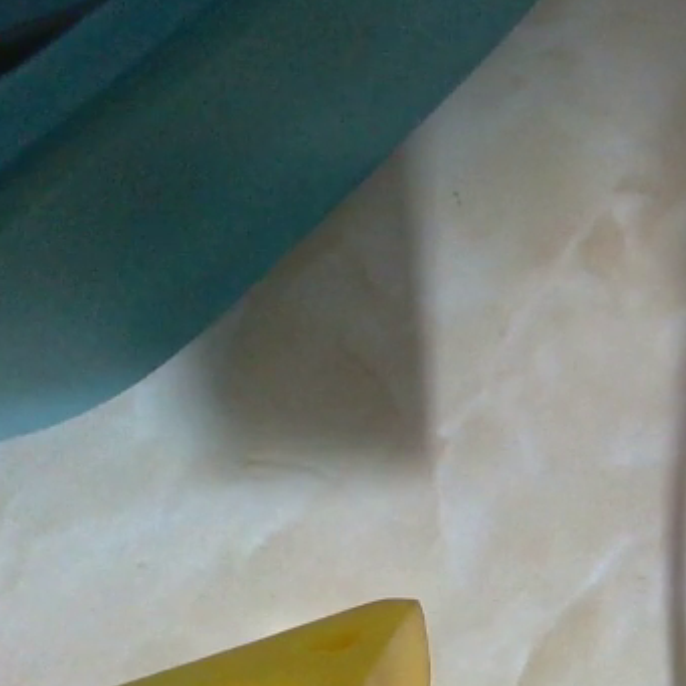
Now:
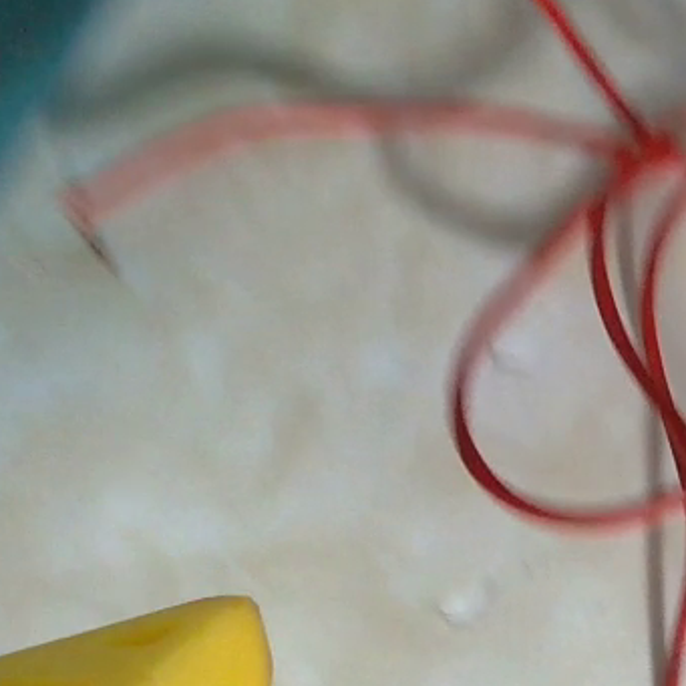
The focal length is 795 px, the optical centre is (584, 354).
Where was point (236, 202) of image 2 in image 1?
[552, 328]
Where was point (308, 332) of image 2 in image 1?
[603, 523]
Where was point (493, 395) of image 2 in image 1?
out of view
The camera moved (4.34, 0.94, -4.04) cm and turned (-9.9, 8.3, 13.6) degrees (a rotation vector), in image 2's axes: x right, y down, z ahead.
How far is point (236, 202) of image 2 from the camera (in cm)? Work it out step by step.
Match in image 1: (552, 328)
Lens distortion: small
Without the rotation = (552, 328) rotated by (9.9, -8.3, -13.6) degrees = (412, 210)
Disparity in x = 412 - 236 = 176 px
Pixels from centre = 412 - 584 = -172 px
Depth = (focal length * move right - pixels from centre * move ahead) / disparity = (795 * 4.34 - (-172) * (-4.04)) / 176 = (3450.3 - 694.88) / 176 = 2755.42 / 176 = 15.7 cm
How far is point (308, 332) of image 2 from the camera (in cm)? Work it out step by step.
Match in image 1: (603, 523)
Lens distortion: small
Without the rotation = (603, 523) rotated by (9.9, -8.3, -13.6) degrees = (512, 389)
Disparity in x = 512 - 308 = 204 px
Pixels from centre = 512 - 584 = -72 px
Depth = (focal length * move right - pixels from centre * move ahead) / disparity = (795 * 4.34 - (-72) * (-4.04)) / 204 = (3450.3 - 290.88) / 204 = 3159.42 / 204 = 15.5 cm
